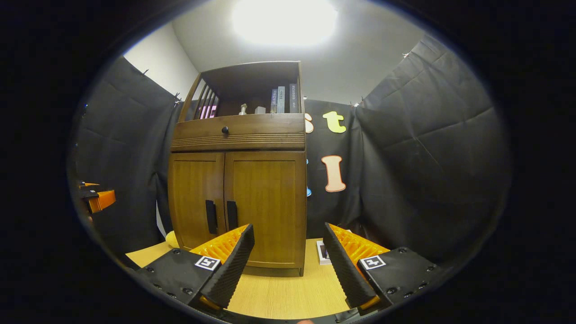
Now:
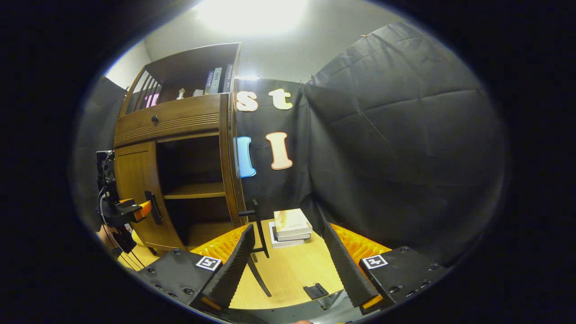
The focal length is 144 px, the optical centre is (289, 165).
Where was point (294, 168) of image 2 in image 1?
[346, 191]
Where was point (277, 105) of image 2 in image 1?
[331, 128]
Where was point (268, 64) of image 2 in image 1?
[319, 85]
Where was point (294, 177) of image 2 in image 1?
[344, 200]
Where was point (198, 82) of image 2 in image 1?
[257, 98]
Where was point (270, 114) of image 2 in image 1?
[325, 137]
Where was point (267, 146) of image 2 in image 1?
[323, 169]
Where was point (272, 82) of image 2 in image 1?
[325, 104]
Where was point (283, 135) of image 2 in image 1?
[338, 158]
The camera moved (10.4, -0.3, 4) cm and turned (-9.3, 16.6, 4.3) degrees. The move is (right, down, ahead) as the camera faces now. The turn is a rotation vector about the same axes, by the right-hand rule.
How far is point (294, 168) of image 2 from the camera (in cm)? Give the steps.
Same point in image 1: (346, 191)
Lens distortion: small
Corrected for the turn = (346, 191) rotated by (9.3, -16.6, -4.3) degrees = (302, 164)
Disparity in x = 302 - 294 = 8 px, too small to triangulate
Depth by eye ≈ 123.6 cm
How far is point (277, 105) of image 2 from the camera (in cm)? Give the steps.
Same point in image 1: (331, 128)
Lens distortion: too large to triangulate
Depth by eye ≈ 124.2 cm
